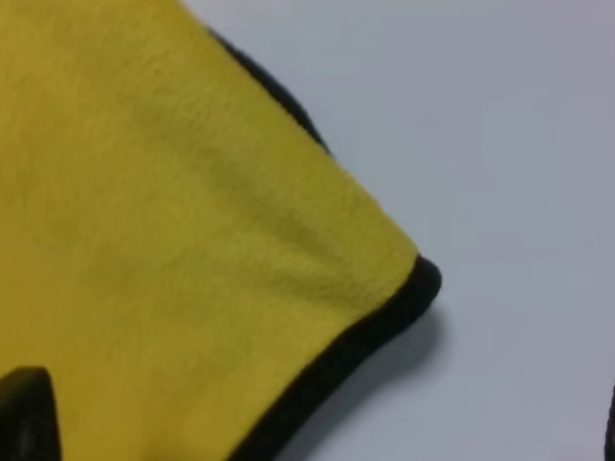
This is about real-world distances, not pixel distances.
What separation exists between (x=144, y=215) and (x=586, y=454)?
141mm

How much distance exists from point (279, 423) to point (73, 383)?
0.051 meters

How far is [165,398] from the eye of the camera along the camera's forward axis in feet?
0.584

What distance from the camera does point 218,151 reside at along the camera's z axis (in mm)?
179

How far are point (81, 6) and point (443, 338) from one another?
0.428 ft

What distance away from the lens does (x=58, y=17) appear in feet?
0.594

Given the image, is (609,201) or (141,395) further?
(609,201)

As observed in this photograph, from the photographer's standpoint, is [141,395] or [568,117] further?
[568,117]

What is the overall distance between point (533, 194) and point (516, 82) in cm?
3.4

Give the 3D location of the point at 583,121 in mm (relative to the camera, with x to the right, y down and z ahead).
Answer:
(84, -33, 218)

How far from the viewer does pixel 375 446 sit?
19.6cm

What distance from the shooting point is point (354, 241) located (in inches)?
6.85

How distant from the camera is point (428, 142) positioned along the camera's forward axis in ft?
0.689

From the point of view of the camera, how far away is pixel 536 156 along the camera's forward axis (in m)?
0.215

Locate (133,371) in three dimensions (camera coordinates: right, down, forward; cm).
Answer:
(-4.3, 3.5, 17.9)

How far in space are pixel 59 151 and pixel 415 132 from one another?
0.099 m

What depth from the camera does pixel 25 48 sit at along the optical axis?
7.23 inches

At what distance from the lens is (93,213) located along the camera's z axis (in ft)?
0.604

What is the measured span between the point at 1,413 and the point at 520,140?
16.6 cm

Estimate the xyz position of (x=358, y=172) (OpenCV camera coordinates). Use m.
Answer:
(0.015, -0.017, 0.206)
